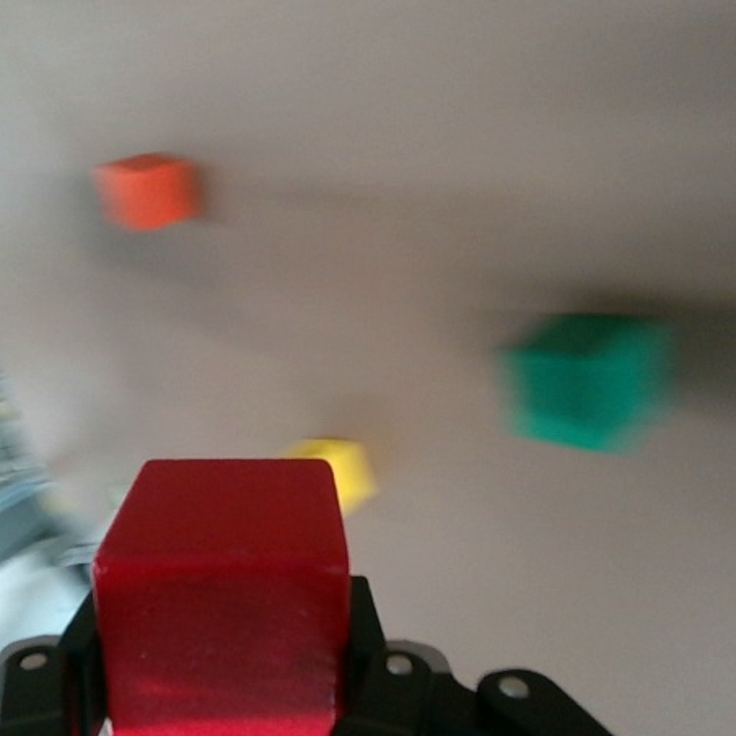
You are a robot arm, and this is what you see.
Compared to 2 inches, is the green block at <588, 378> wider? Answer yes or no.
Yes.

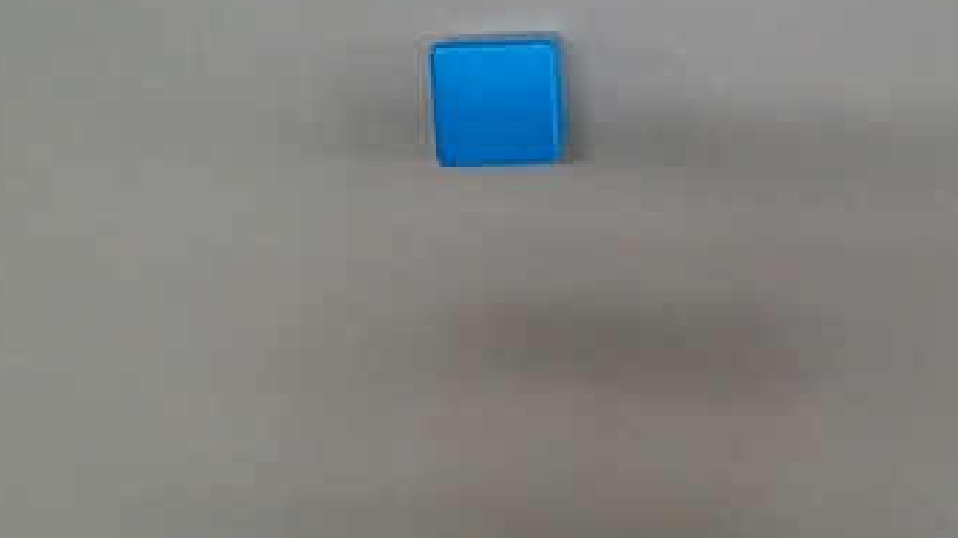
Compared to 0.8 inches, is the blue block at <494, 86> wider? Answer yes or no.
Yes.

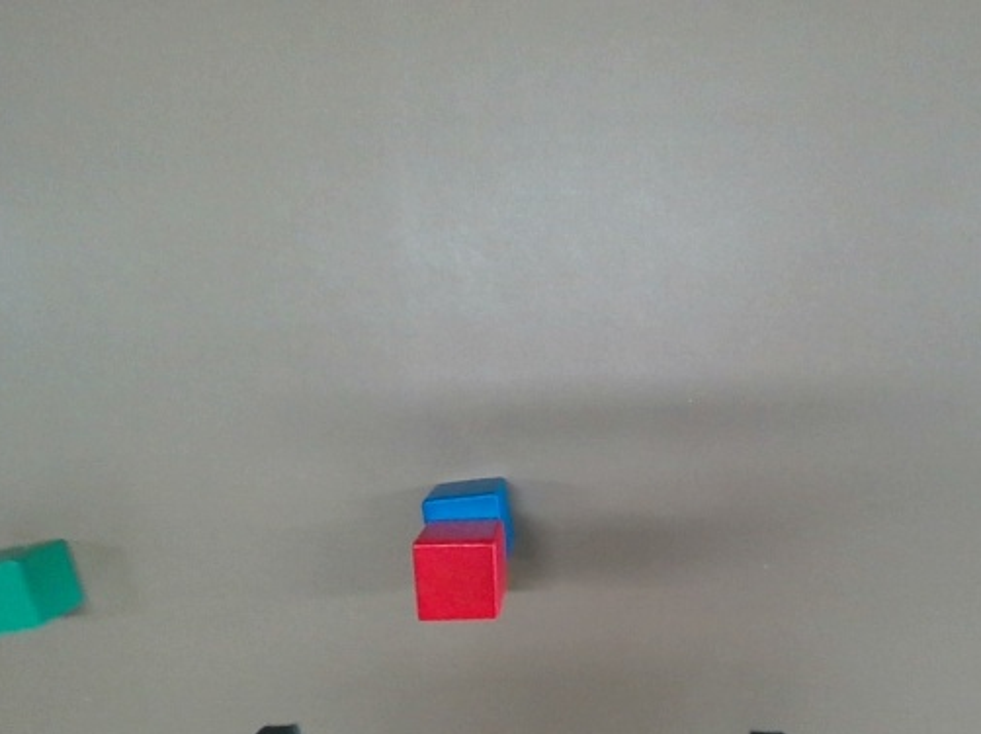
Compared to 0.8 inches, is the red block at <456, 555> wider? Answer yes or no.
Yes.

